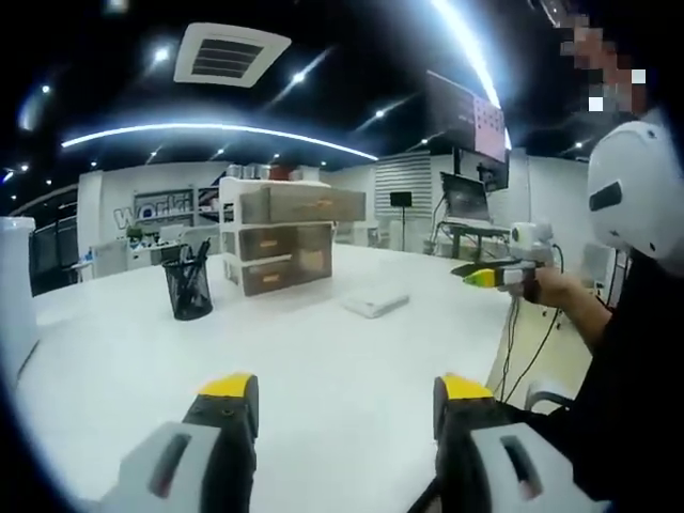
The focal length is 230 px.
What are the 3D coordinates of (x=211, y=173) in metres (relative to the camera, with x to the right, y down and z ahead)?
(-3.174, -2.287, 4.243)

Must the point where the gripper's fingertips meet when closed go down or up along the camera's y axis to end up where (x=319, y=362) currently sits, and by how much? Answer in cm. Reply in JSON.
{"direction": "down", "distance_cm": 5.1}

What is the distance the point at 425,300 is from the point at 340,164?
6.070 metres

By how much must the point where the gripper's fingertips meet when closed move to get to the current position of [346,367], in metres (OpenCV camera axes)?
(0.003, 0.052, 0.102)

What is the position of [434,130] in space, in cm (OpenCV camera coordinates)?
(36.6, -58.2, 75.2)

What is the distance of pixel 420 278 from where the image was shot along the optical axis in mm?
574

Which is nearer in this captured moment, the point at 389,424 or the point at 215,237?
the point at 389,424

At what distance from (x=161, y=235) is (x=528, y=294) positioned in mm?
4012

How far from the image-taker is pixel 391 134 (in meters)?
3.939

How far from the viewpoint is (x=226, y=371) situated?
20.3 centimetres

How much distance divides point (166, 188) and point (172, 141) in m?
1.128

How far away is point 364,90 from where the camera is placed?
8.090ft

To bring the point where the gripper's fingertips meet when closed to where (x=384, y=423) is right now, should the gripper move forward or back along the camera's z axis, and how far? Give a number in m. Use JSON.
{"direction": "forward", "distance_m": 0.023}

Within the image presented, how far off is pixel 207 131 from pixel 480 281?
464.2 cm

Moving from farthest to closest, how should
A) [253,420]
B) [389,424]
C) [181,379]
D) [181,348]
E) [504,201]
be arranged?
[504,201]
[181,348]
[181,379]
[389,424]
[253,420]

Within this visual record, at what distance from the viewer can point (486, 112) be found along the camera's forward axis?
788 mm

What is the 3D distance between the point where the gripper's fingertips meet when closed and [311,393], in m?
0.091

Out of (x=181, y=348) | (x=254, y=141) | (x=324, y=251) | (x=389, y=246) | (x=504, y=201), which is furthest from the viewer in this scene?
(x=389, y=246)

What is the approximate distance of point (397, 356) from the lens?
0.794 feet

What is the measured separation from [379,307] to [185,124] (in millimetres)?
3847

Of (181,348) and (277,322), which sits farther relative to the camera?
(277,322)

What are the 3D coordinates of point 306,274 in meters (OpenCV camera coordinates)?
(-0.090, 0.007, 0.502)

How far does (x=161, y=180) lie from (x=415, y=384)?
219.68 inches

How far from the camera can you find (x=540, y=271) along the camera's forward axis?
0.870ft

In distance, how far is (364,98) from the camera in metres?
2.704

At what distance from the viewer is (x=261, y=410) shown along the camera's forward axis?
157 mm

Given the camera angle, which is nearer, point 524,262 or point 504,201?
point 524,262
